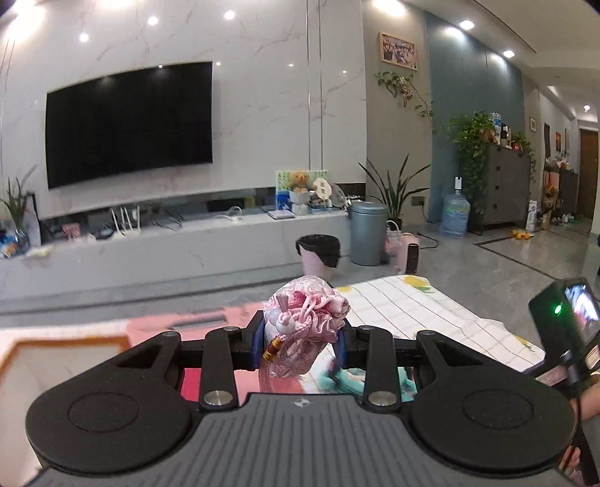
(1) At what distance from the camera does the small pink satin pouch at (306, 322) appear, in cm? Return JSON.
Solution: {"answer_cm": 12.1}
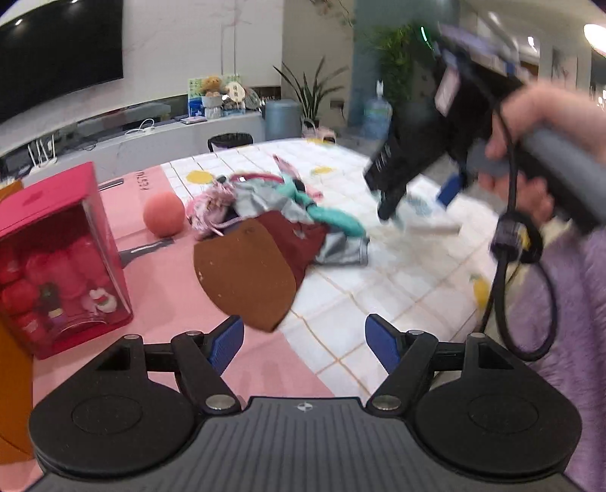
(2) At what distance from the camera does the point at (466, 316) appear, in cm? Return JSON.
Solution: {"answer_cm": 23.0}
